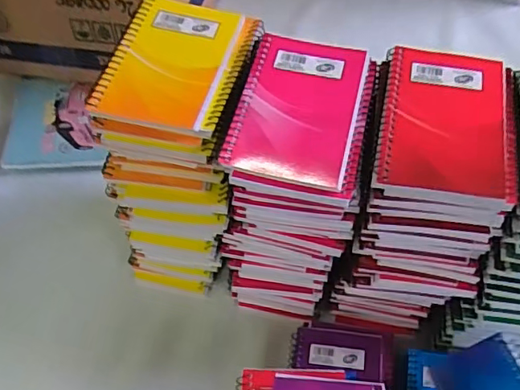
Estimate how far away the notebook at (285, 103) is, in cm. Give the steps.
Edges: (310, 41), (279, 181)
Actual size ≈ 10.1 cm
Size in pixels = √((310 - 279)² + (181 - 41)²) = 143 px
Focal length ≈ 540 px
Depth = focal length · actual size / size in pixels = 540 · 10.1 / 143 = 38.1 cm
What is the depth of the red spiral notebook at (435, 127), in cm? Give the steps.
Edges: (443, 52), (443, 201)
Actual size ≈ 10.3 cm
Size in pixels = 201 - 52 = 149 px
Depth = focal length · actual size / size in pixels = 540 · 10.3 / 149 = 37.3 cm
